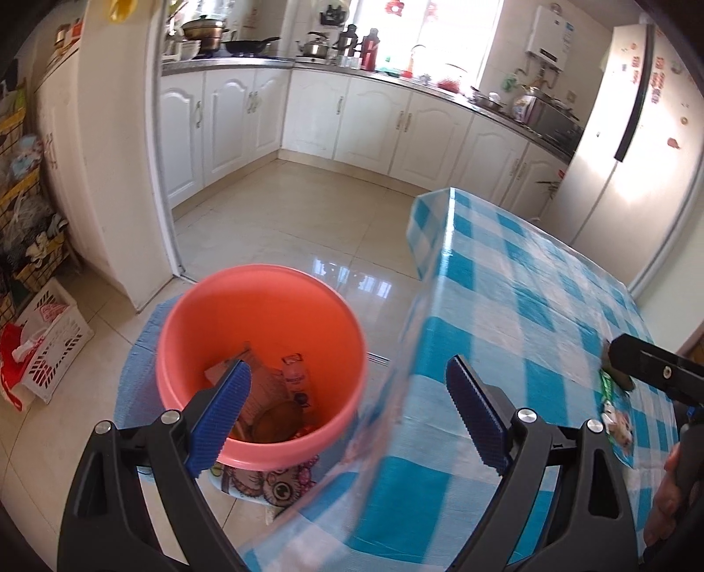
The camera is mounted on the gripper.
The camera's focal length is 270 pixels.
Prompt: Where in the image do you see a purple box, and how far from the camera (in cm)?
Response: I can't see the purple box here.

Prompt: Locate an orange bin and estimate the distance from the camera (cm).
Response: <267, 358>, 41 cm

Prompt: Out of the surface at <306, 415> and the surface at <489, 140>, which one is the farther away?
Response: The surface at <489, 140>.

